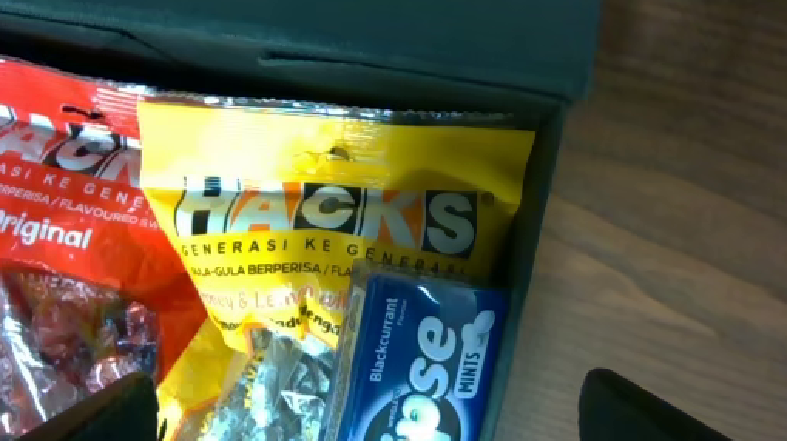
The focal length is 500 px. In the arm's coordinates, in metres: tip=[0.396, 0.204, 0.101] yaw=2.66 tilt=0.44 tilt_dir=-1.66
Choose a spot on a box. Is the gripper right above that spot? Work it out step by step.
Box: pixel (455, 31)
Going straight down, the gripper lands at: (381, 367)
Offset right in the image ≈ 0.016 m
Offset up in the image ≈ 0.081 m
Image right, in the arm's axes = (cos(yaw), sin(yaw)) = (cos(2.66), sin(2.66)) = (-0.886, 0.463)
Image up, in the arm's axes = (-sin(yaw), cos(yaw)) = (-0.463, -0.886)
Move = offset right × image right + offset up × image up = 0.016 × (-0.886, 0.463) + 0.081 × (-0.463, -0.886) = (-0.052, -0.064) m
Goal = tip + move = (0.396, 0.204) + (-0.052, -0.064) = (0.344, 0.140) m
Length of the move = √((-0.052)² + (-0.064)²) = 0.082 m
Lined up (within 0.02 m)? 0.082 ≥ 0.02, so no
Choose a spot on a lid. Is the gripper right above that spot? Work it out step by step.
Lid: pixel (483, 16)
Going straight down, the gripper lands at: (381, 367)
Offset right in the image ≈ 0.024 m
Offset up in the image ≈ 0.085 m
Image right, in the arm's axes = (cos(yaw), sin(yaw)) = (cos(2.66), sin(2.66)) = (-0.886, 0.463)
Image up, in the arm's axes = (-sin(yaw), cos(yaw)) = (-0.463, -0.886)
Move = offset right × image right + offset up × image up = 0.024 × (-0.886, 0.463) + 0.085 × (-0.463, -0.886) = (-0.061, -0.064) m
Goal = tip + move = (0.396, 0.204) + (-0.061, -0.064) = (0.335, 0.140) m
Length of the move = √((-0.061)² + (-0.064)²) = 0.088 m
Lined up (within 0.02 m)? 0.088 ≥ 0.02, so no
